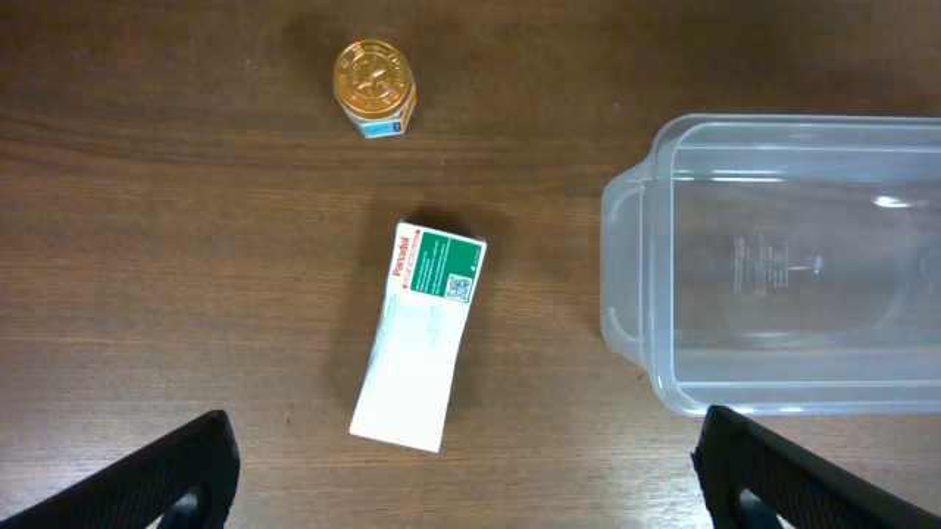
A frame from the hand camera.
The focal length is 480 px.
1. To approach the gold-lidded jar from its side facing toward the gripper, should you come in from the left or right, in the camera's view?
right
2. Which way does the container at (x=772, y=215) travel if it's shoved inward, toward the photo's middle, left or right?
left
